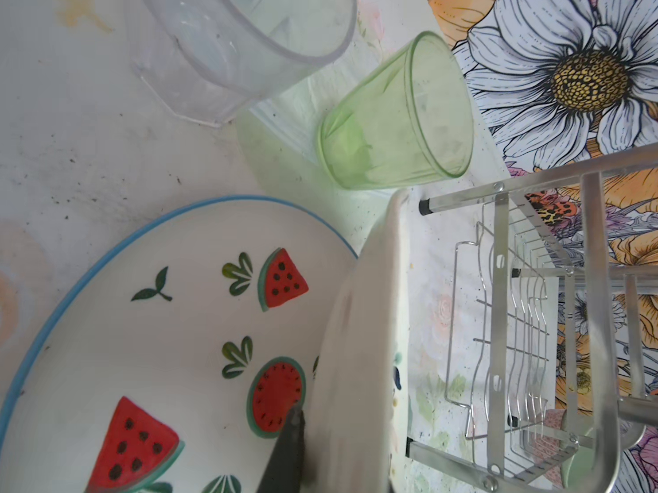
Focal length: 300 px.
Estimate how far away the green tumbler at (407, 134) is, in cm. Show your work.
Actual size ≈ 7.9 cm
Edge pixels: (363, 79), (443, 179)
Size in pixels = √((443 − 363)² + (179 − 79)²) = 128 px
Depth = focal length × actual size ÷ size in pixels = 300 × 7.9 ÷ 128 = 18.5 cm
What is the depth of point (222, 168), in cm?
18.2
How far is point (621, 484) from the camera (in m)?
0.614
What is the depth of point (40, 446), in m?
0.105
